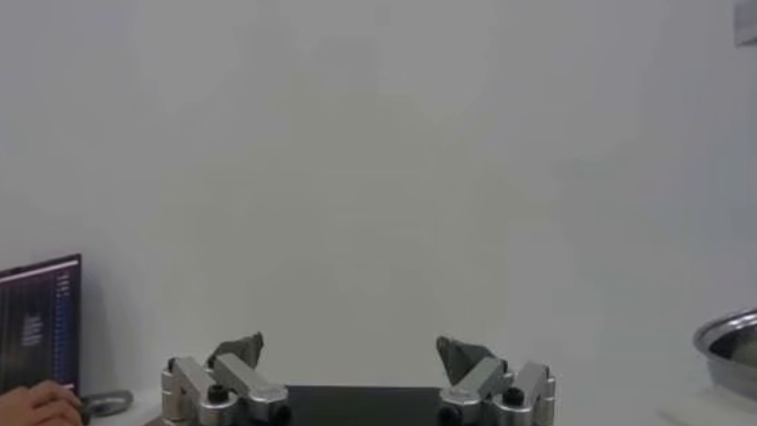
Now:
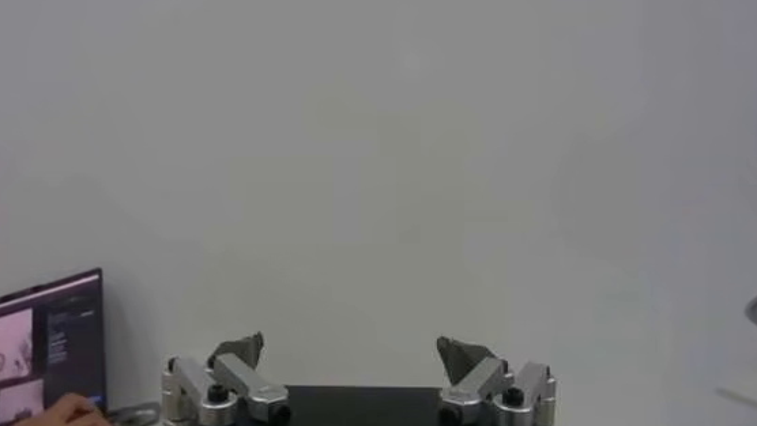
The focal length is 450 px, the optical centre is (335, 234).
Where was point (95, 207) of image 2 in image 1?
[79, 192]
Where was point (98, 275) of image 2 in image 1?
[77, 261]
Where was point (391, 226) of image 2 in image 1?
[371, 230]
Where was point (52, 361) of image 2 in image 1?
[26, 344]
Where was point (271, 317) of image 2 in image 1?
[248, 313]
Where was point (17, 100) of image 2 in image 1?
[4, 79]
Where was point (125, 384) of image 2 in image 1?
[99, 371]
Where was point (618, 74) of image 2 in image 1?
[601, 94]
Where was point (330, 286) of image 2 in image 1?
[307, 285]
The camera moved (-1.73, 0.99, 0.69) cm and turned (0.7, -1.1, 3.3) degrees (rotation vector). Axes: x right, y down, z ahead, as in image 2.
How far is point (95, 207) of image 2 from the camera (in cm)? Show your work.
Same point in image 1: (79, 192)
Lens distortion: small
Without the rotation = (79, 192) rotated by (-0.7, 1.1, -3.3) degrees = (89, 212)
Shift in x = 89 - 95 = -6 px, too small to triangulate
Depth ≈ 78.3 cm
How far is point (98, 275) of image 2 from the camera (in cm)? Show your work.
Same point in image 1: (77, 261)
Lens distortion: small
Without the rotation = (77, 261) rotated by (-0.7, 1.1, -3.3) degrees = (90, 281)
Shift in x = 90 - 98 = -8 px, too small to triangulate
Depth ≈ 75.3 cm
